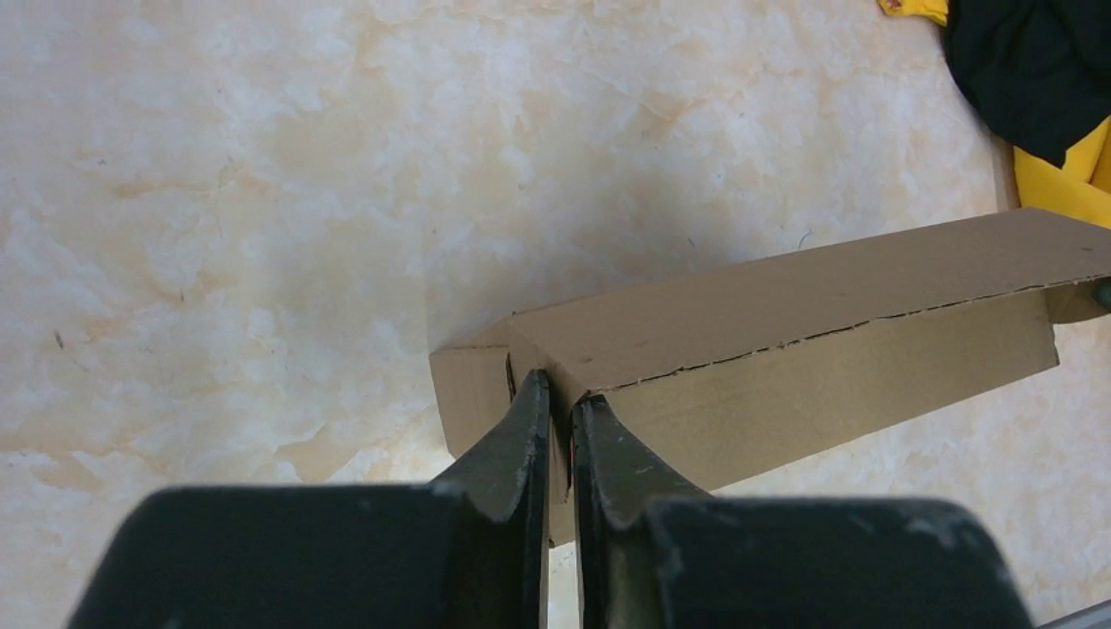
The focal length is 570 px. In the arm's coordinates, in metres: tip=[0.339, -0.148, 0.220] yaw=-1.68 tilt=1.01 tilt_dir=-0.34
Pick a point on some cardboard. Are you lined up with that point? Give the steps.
Cardboard: pixel (827, 328)
Going straight down, the gripper lands at: (446, 379)
Error right in the image ≈ 0.079 m
Error up in the image ≈ 0.017 m
Image right, in the arm's axes = (cos(yaw), sin(yaw)) = (cos(-1.68), sin(-1.68)) = (-0.109, -0.994)
Image up, in the arm's axes = (-sin(yaw), cos(yaw)) = (0.994, -0.109)
Move = error right × image right + error up × image up = 0.079 × (-0.109, -0.994) + 0.017 × (0.994, -0.109) = (0.008, -0.080) m
Goal = tip + move = (0.339, -0.148) + (0.008, -0.080) = (0.347, -0.228) m
Distance to move = √(0.008² + (-0.080)²) = 0.080 m
Lined up (within 0.02 m)? 0.080 ≥ 0.02, so no
